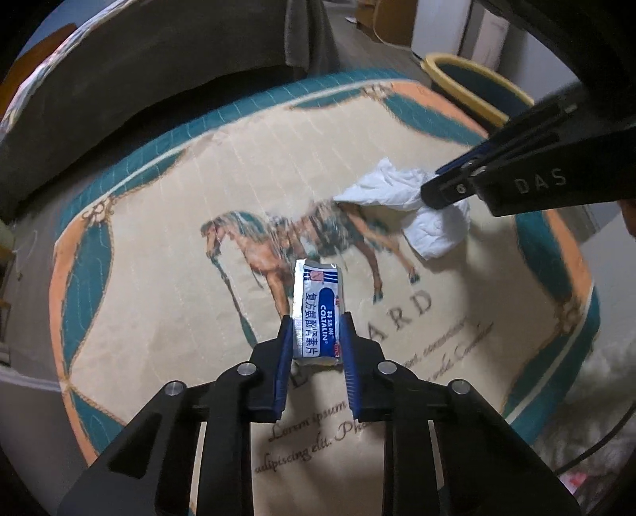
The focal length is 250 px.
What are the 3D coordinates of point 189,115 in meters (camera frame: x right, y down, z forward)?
(-0.414, -0.474, 0.605)

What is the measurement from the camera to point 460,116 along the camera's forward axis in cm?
21.1

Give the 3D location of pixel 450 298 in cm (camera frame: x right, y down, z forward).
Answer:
(8.4, 2.3, 13.8)

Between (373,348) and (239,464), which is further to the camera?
(373,348)

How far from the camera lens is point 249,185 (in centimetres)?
17.6

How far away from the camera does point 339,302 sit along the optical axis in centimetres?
12.9

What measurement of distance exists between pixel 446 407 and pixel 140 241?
218 mm

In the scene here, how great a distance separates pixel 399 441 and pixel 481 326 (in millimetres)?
117

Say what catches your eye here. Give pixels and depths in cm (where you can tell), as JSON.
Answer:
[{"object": "grey-covered bed", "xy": [159, 68]}, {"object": "blue-and-white foil medicine sachet", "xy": [318, 314], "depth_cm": 12.3}]

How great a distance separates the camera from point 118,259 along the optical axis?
0.498ft

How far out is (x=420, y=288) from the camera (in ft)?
0.466

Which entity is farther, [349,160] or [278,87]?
[278,87]

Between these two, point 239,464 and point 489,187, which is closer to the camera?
point 239,464

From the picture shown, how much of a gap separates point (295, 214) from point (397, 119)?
149mm

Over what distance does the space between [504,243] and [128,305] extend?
28.5 cm

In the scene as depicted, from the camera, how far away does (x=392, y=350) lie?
0.128 metres

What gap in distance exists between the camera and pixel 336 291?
0.428 ft

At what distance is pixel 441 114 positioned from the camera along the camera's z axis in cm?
21.0
